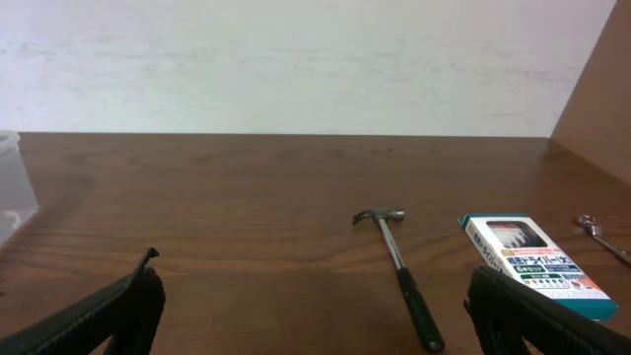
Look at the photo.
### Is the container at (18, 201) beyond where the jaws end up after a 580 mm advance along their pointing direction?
no

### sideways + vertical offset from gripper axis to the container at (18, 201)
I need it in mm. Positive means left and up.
327, -100

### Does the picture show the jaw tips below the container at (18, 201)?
yes

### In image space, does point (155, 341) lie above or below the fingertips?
below

